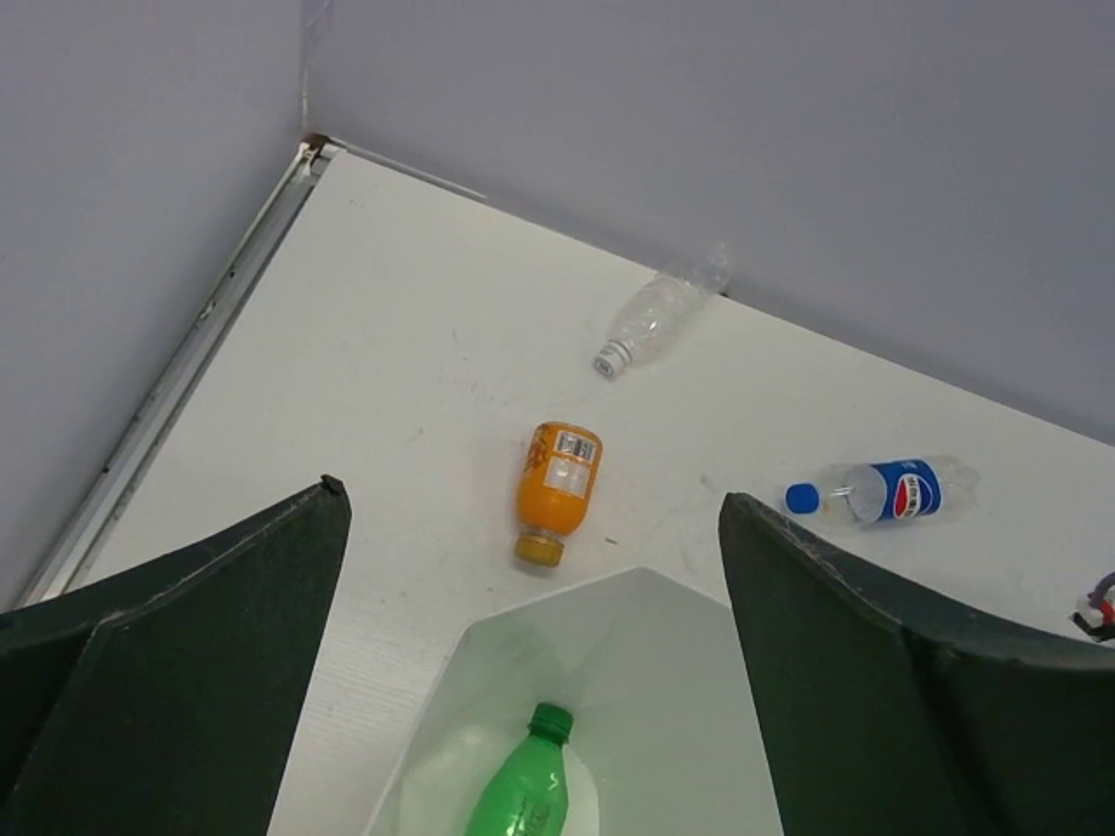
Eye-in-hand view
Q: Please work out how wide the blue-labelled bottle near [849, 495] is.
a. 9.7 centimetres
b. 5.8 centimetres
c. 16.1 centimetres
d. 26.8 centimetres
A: b
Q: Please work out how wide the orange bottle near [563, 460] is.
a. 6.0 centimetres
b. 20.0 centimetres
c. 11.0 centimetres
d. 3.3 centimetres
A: a
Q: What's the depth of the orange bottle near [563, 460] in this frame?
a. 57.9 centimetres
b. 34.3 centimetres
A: a
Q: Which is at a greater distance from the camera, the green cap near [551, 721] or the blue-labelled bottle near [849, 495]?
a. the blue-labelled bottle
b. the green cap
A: a
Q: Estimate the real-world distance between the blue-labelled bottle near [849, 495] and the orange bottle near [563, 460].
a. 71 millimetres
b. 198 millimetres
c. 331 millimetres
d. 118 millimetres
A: c
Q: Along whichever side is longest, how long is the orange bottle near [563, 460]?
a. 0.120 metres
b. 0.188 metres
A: a
